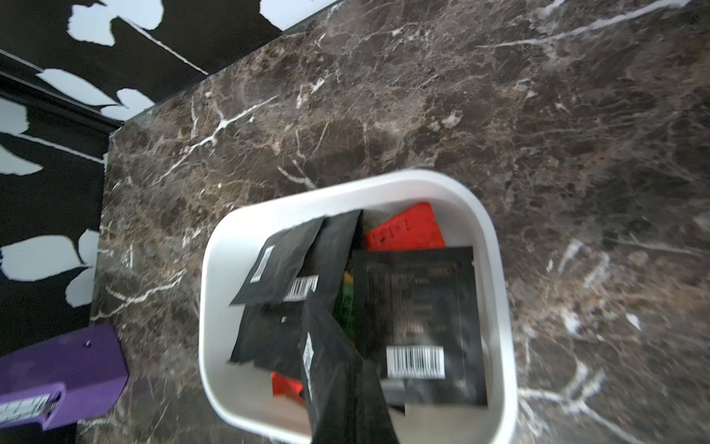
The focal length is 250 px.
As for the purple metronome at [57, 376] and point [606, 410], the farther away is the purple metronome at [57, 376].
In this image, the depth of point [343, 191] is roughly 18.0 cm.
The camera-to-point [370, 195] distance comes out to 18.3 cm.
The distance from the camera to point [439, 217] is 19.8 cm.
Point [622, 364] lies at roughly 15.2 cm from the camera.
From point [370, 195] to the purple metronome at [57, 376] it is 48.2 cm.
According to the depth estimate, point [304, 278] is 19.5 cm from the camera.
